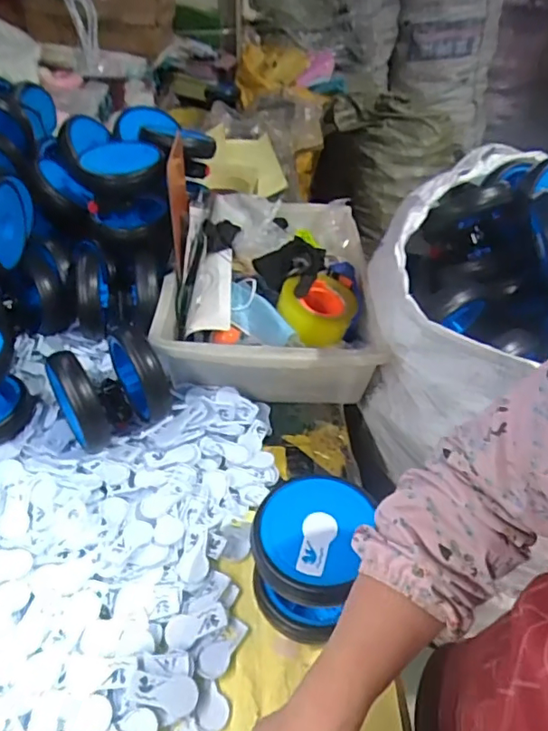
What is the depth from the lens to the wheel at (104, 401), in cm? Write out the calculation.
Edges: (60, 410), (159, 360)
Physical size across the view ≈ 14.8 cm
Size in the image = √((159 − 60)² + (410 − 360)²) = 111 px
Focal length ≈ 540 px
Distance = focal length × physical size / size in the image = 540 × 14.8 / 111 = 72.0 cm
